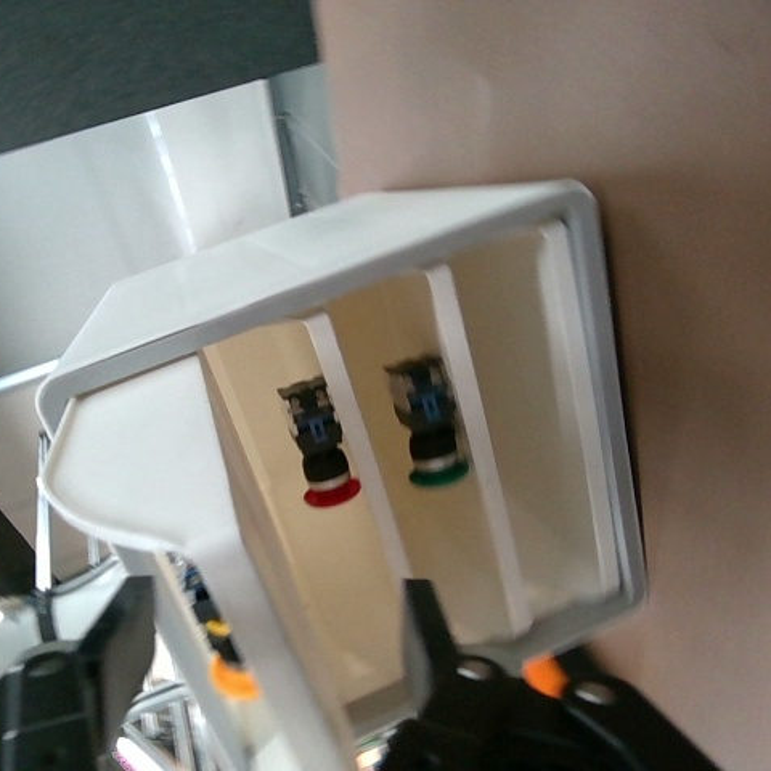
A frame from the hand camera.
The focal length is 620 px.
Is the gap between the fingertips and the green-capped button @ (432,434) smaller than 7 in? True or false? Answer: False.
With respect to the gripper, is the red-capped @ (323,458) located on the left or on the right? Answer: Right.
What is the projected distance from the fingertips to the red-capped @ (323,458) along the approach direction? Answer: Something like 9.0 in.
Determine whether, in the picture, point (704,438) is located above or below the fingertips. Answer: In the picture, point (704,438) is above the fingertips.
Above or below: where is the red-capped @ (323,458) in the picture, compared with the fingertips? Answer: The red-capped @ (323,458) appears above the fingertips in the picture.
